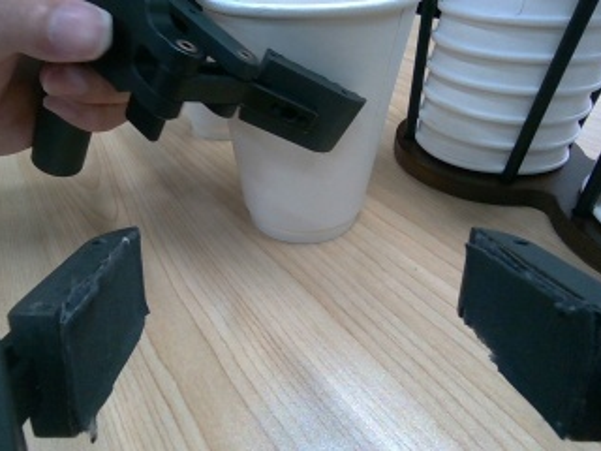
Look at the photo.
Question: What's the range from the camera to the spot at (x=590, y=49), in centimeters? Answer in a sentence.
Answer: Along the camera's viewing axis, the spot at (x=590, y=49) is 19.2 centimeters out.

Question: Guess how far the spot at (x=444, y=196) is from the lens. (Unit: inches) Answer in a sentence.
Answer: Looking through the camera, the spot at (x=444, y=196) is about 9.4 inches away.

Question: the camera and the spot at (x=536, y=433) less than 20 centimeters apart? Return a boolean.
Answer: True

